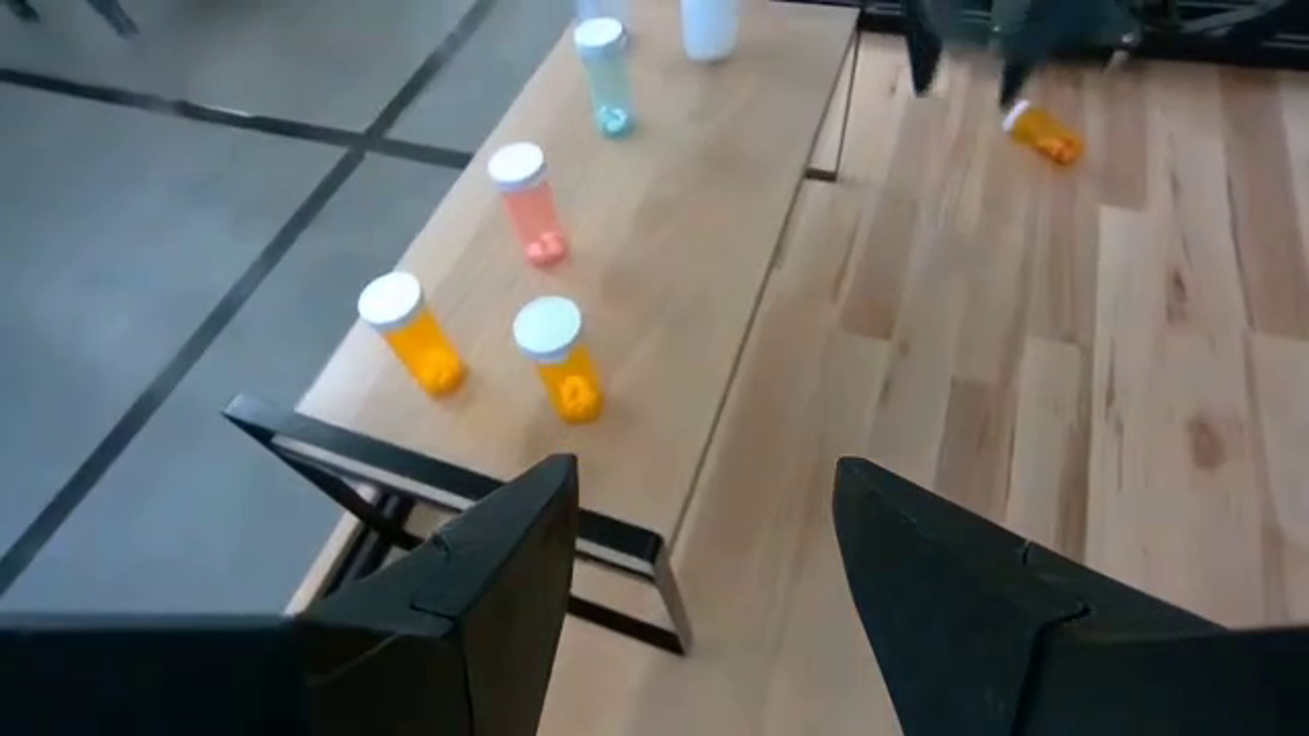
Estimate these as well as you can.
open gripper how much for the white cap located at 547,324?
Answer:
Looks like 2.6cm.
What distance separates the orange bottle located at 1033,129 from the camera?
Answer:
Depth: 54.9cm.
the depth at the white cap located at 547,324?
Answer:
25.4cm from the camera.
